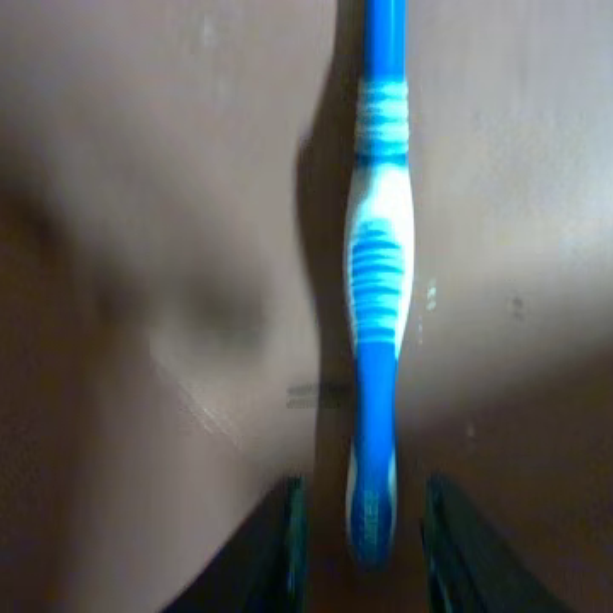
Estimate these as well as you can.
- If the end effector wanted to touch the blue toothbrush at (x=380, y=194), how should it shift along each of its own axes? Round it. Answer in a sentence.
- For the tool tip to get to the blue toothbrush, move it 0 cm right, 5 cm up and 2 cm forward.
